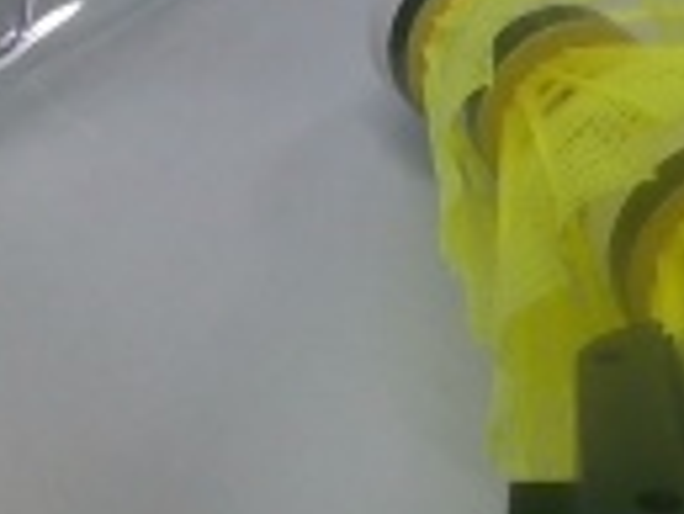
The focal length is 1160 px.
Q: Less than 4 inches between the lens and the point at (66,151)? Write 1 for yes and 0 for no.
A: 0
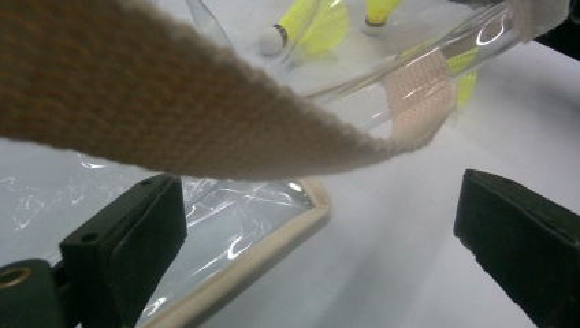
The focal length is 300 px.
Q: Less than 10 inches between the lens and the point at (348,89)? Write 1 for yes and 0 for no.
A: 1
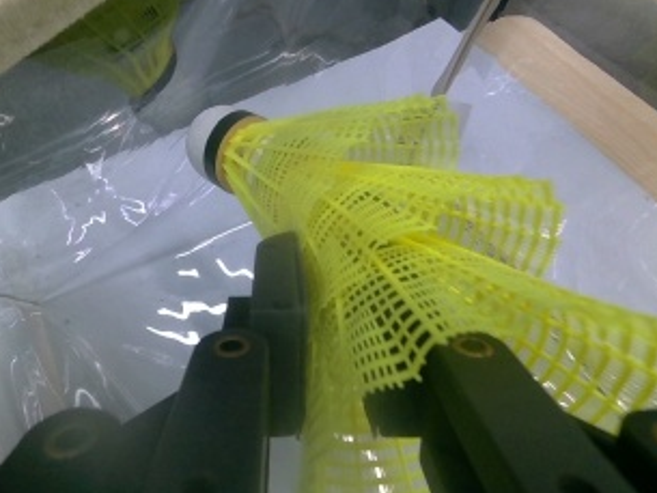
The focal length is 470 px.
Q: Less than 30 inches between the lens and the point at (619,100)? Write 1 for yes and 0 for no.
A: 1
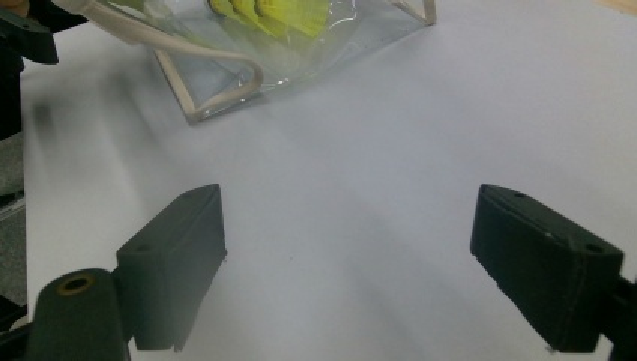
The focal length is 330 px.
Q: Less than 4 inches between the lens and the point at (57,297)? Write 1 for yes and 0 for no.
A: 1
